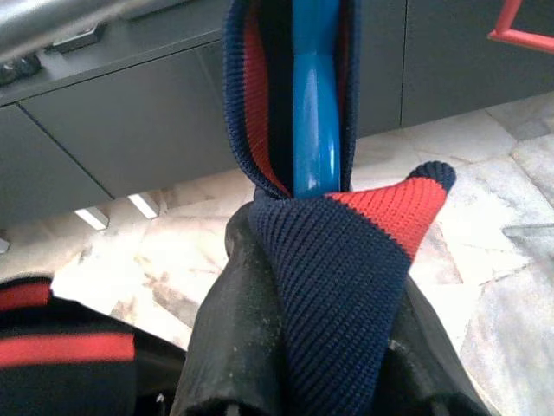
1. Which of pixel (167, 173) and pixel (135, 72) is at the front, depth-wise?
Pixel (135, 72).
2. Estimate the distance from the camera to pixel (304, 194).
Around 6.9 cm.
3. Report the point-to-point distance between pixel (61, 176) and pixel (293, 231).
Around 94.2 cm.
4. I'm checking: pixel (293, 231) further than 3 cm from the camera? Yes or no?
Yes.
5. Estimate how far from the lens pixel (328, 280) is.
Around 5.5 cm.
6. Taking depth into account, what's the distance between pixel (304, 194) and pixel (328, 280)?
Around 2.0 cm.
7. Can you tell if pixel (164, 300) is more than 200 cm away from the camera? Yes or no?
No.
8. Can you measure pixel (164, 300) to pixel (135, 72)?
Around 55.8 cm.
